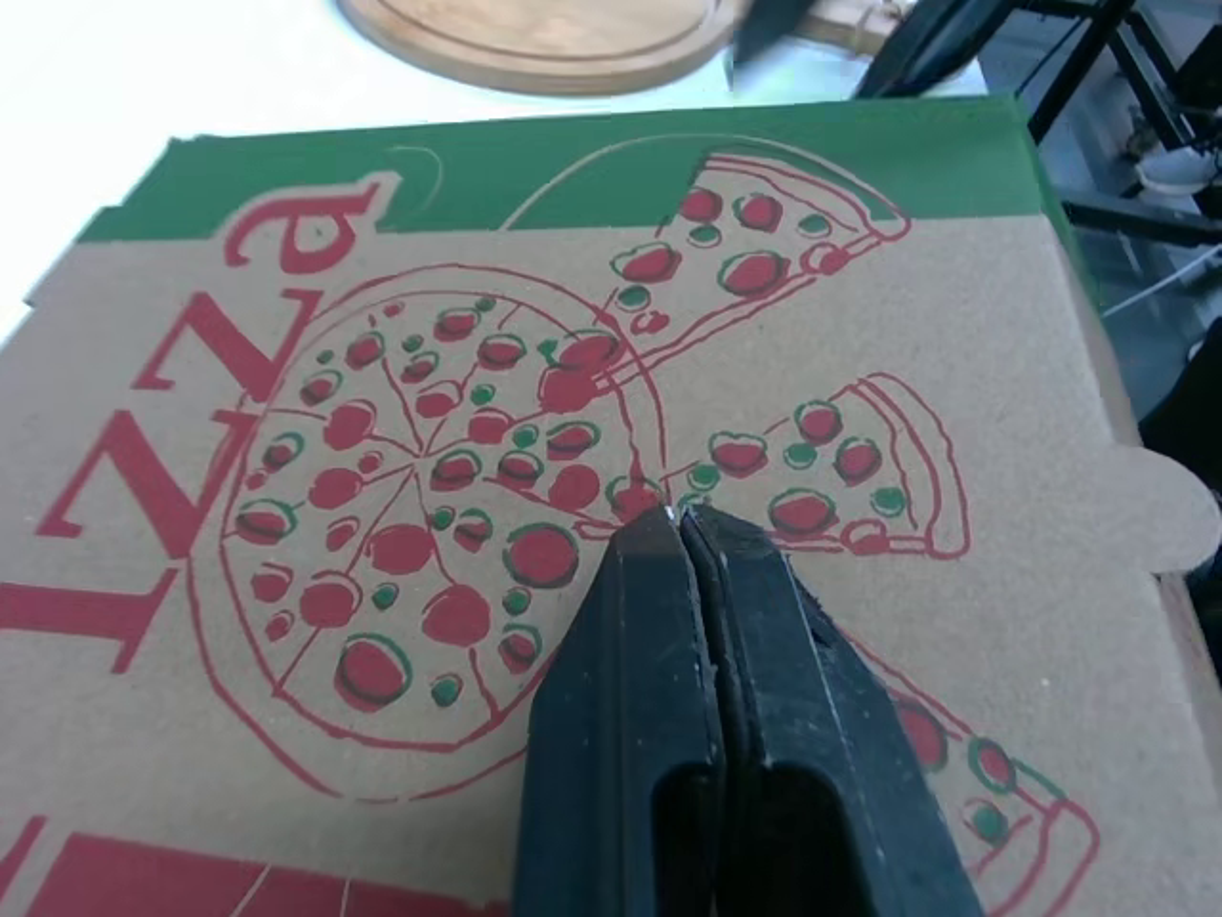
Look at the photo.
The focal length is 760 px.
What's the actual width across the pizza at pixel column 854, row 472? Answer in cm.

4 cm

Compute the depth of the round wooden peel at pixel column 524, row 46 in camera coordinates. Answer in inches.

12 in

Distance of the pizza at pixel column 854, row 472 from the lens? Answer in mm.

111 mm

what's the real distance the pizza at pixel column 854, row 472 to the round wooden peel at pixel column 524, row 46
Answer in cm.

28 cm

